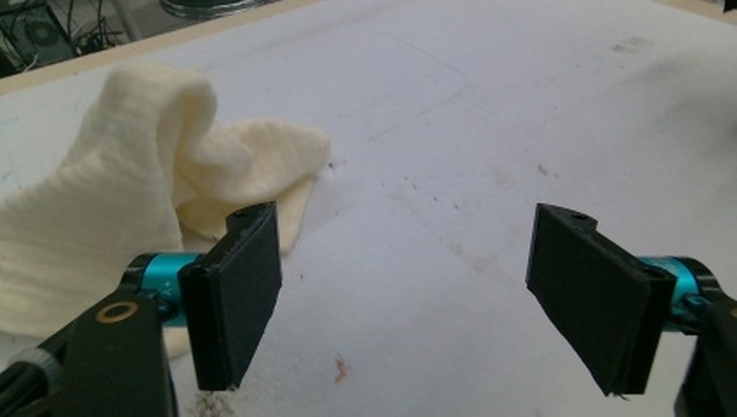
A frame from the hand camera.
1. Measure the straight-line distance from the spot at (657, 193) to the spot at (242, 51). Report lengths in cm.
Around 37.0 cm.
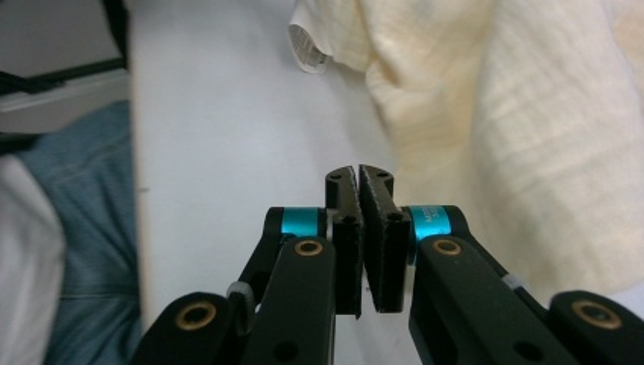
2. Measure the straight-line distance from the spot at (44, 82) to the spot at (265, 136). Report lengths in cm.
Around 151.8 cm.
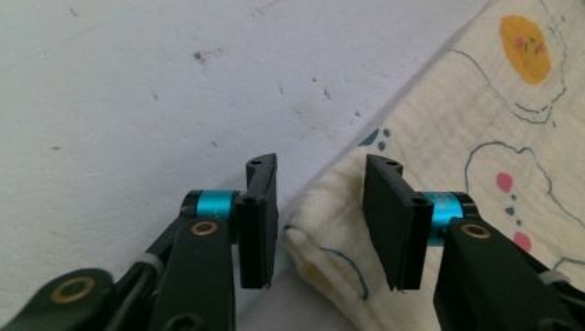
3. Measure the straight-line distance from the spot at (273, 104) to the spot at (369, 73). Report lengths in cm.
Around 5.2 cm.
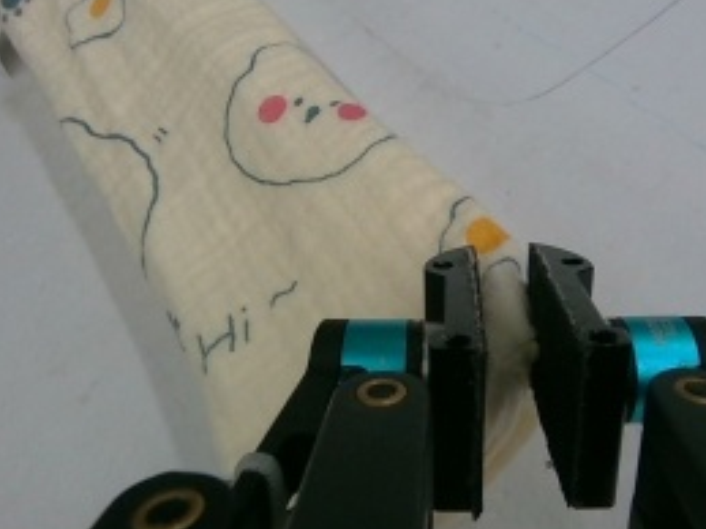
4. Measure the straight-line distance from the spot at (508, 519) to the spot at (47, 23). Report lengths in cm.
Around 21.4 cm.
